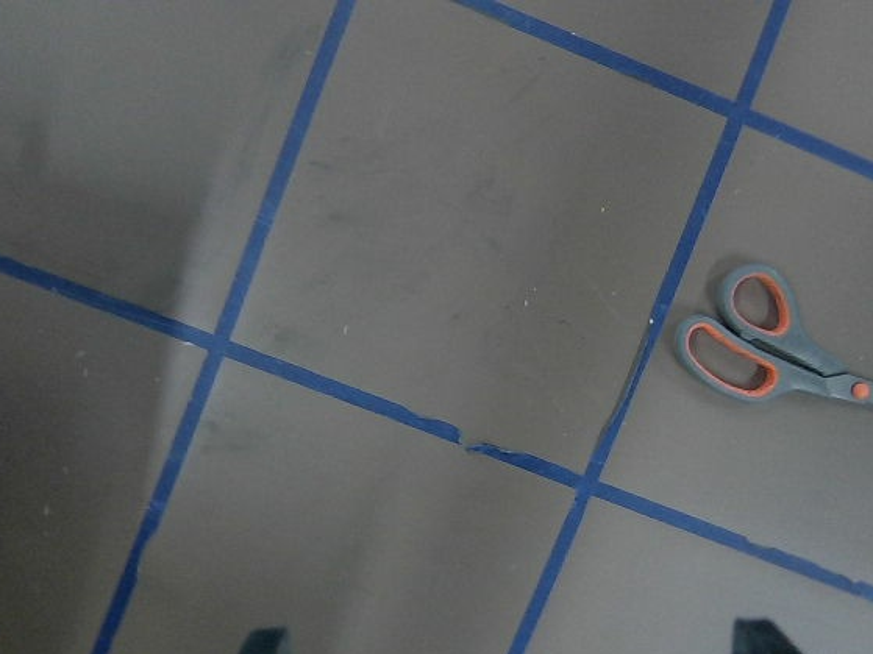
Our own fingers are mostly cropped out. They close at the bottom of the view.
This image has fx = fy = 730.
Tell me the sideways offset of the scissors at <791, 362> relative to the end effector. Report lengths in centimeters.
19.0 cm right
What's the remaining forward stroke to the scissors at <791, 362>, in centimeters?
~28.5 cm
